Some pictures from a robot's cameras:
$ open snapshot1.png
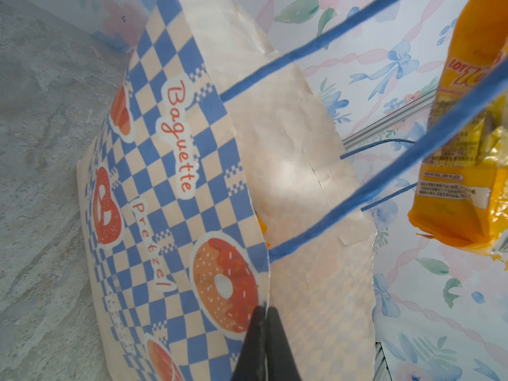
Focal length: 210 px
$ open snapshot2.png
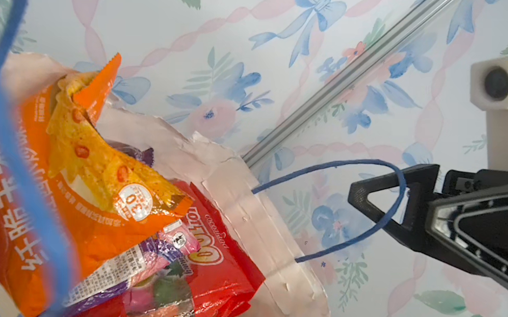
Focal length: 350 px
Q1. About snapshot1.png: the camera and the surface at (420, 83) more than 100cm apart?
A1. No

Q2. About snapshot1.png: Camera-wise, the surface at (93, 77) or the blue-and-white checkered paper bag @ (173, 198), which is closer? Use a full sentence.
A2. Of the surface at (93, 77) and the blue-and-white checkered paper bag @ (173, 198), the lower depth value goes to the blue-and-white checkered paper bag @ (173, 198).

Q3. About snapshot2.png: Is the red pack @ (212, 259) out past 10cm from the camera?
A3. Yes

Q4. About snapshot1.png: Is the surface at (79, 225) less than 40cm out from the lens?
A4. Yes

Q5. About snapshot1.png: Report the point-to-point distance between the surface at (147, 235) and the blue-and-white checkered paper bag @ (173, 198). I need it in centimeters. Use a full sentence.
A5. The real-world distance between the surface at (147, 235) and the blue-and-white checkered paper bag @ (173, 198) is approximately 3.9cm.

